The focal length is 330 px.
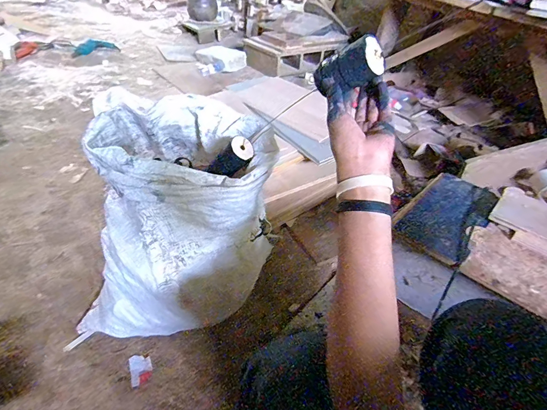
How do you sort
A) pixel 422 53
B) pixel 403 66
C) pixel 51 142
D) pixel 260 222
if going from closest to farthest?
1. pixel 260 222
2. pixel 51 142
3. pixel 422 53
4. pixel 403 66

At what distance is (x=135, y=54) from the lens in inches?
80.88

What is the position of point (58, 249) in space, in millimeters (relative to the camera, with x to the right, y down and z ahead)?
(-576, 118, 864)

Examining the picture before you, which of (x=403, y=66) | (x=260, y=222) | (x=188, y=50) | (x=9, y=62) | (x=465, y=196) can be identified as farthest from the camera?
(x=188, y=50)

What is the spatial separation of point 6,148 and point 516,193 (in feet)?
5.31

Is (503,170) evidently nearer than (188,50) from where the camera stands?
Yes

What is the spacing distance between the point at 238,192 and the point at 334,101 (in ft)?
0.74

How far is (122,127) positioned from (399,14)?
162.5cm

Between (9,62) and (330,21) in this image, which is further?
(330,21)

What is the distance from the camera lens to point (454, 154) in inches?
54.03

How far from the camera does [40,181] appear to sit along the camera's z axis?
106.0 centimetres

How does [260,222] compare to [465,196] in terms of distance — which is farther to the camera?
[465,196]

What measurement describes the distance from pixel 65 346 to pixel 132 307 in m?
0.20

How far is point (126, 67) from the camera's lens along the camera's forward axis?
6.271 ft

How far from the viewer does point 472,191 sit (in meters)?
0.93

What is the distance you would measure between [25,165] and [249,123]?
0.95m

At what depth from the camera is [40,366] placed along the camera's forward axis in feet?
2.19

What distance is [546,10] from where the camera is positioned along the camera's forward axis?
3.760 ft

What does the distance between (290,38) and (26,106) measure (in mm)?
1450

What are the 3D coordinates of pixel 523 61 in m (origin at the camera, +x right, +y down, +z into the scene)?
(0.999, -0.577, 1.355)

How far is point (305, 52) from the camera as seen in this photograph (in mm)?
2020

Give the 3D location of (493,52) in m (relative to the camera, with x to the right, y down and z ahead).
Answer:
(0.967, -0.672, 1.488)

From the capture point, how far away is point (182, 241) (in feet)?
1.84
